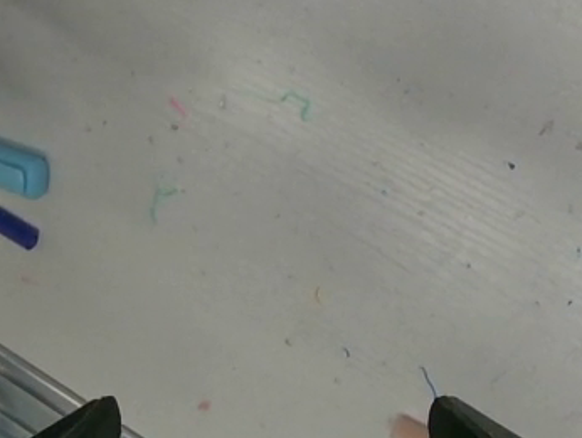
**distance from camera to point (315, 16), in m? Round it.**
approx. 0.29m

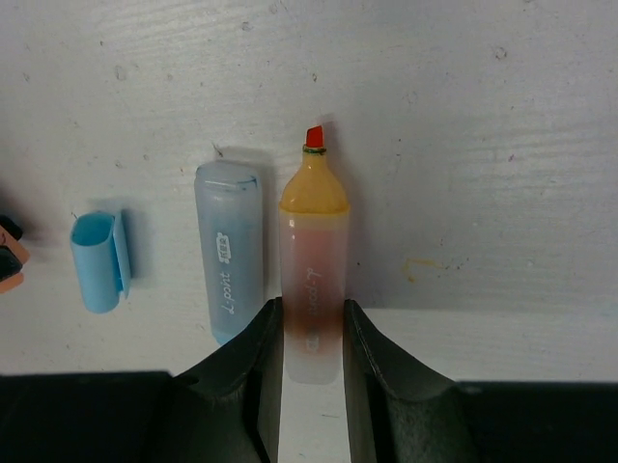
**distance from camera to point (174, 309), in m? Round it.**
approx. 0.18m

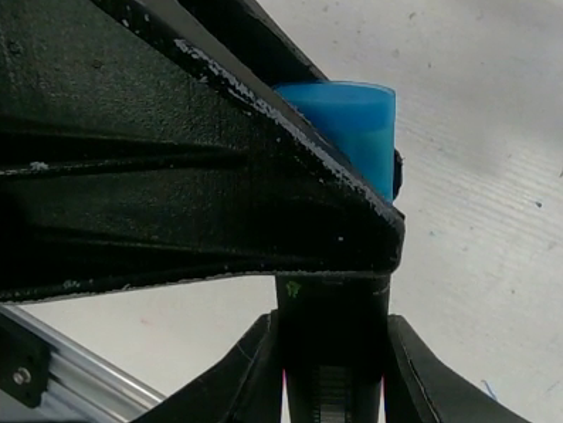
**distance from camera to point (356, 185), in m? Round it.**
approx. 0.10m

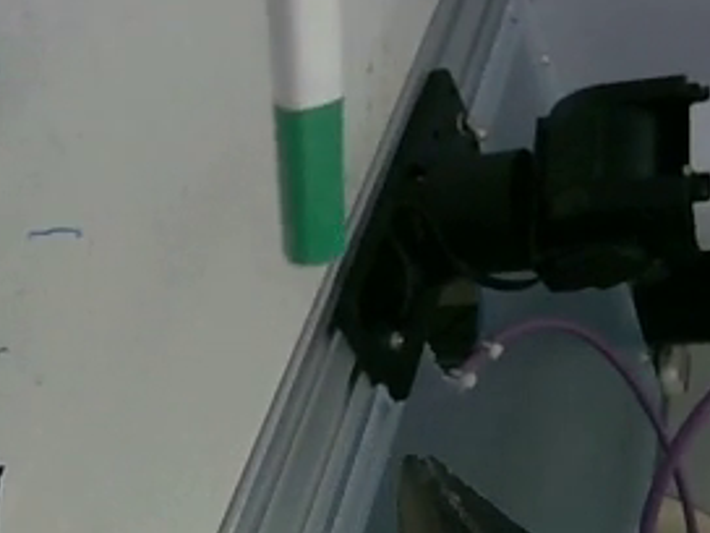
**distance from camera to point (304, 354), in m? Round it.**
approx. 0.46m

